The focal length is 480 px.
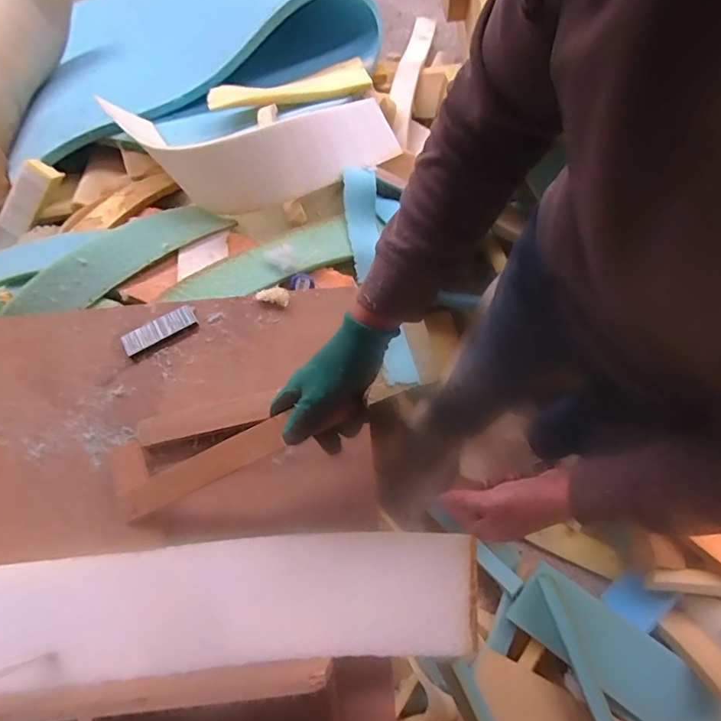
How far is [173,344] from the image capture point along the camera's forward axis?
2.261ft

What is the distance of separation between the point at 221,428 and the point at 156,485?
3.95 inches

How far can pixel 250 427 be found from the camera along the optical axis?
0.624 metres

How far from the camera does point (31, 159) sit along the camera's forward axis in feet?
4.708

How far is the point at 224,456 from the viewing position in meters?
0.607

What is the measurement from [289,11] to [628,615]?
1.882 metres

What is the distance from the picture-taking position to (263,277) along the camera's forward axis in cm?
106.5

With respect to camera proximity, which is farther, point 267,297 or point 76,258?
point 76,258

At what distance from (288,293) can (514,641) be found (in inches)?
39.79

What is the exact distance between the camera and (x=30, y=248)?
126.4 cm

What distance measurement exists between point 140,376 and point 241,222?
1.945 ft

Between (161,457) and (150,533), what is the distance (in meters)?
0.091

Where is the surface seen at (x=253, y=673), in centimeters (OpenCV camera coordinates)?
(-11.0, 32.5, 49.8)

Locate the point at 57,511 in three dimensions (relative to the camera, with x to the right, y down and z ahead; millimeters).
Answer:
(-371, 185, 605)

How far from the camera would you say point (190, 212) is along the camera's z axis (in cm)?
120.9

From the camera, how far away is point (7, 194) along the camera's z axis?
1.472 meters

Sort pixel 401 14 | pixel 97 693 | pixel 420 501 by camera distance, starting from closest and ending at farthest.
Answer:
pixel 97 693
pixel 420 501
pixel 401 14

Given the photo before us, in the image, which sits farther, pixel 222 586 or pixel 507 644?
pixel 507 644

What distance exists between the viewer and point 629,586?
1238 millimetres

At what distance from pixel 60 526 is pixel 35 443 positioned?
0.440 feet

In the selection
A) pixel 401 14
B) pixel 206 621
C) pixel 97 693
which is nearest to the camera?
pixel 97 693

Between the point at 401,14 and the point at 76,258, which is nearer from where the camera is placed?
the point at 76,258

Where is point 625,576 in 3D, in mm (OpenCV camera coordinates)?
(719, 586, 1272)
